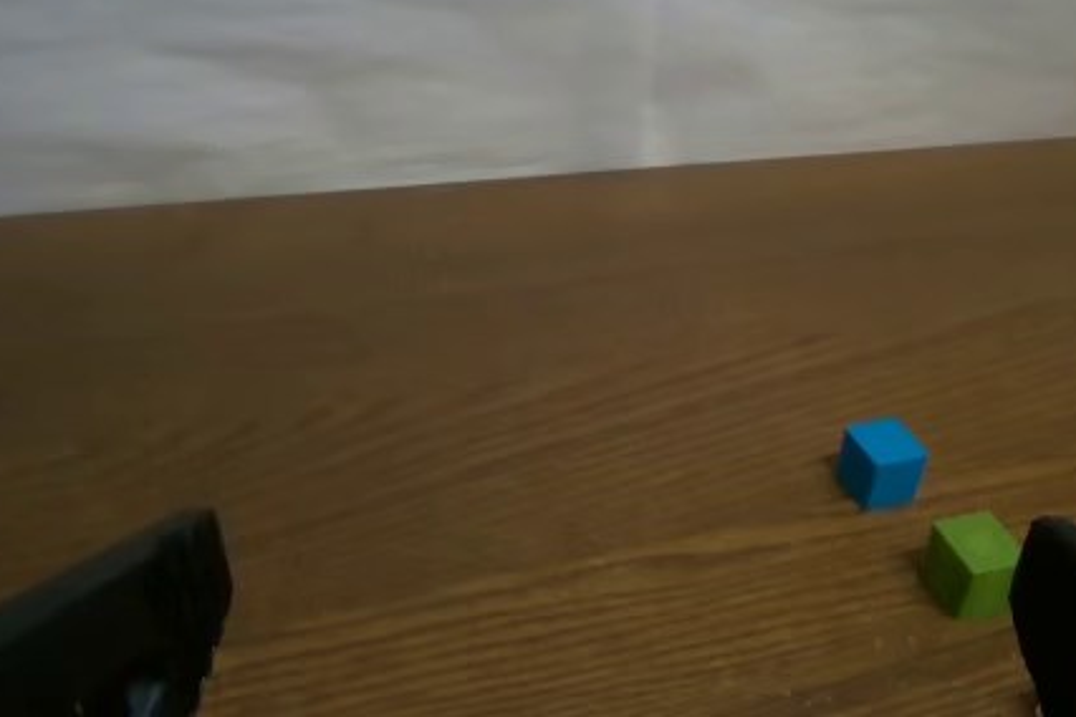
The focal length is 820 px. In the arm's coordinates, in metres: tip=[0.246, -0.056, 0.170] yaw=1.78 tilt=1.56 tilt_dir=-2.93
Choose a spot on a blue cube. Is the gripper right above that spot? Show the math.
Blue cube: pixel (882, 463)
Spot straight below the gripper: below the picture
Gap right in the picture: about 0.109 m
Gap up in the picture: about 0.205 m
Picture right, in the arm's axes = (cos(yaw), sin(yaw)) = (cos(1.78), sin(1.78)) = (-0.208, 0.978)
Picture up, in the arm's axes = (-sin(yaw), cos(yaw)) = (-0.978, -0.208)
Move = gap right * picture right + gap up * picture up = 0.109 * (-0.208, 0.978) + 0.205 * (-0.978, -0.208) = (-0.223, 0.064) m
Goal = tip + move = (0.246, -0.056) + (-0.223, 0.064) = (0.023, 0.008) m
Length of the move = sqrt((-0.223)^2 + 0.064^2) = 0.232 m
Lined up (within 0.02 m)? 0.232 >= 0.02, so no
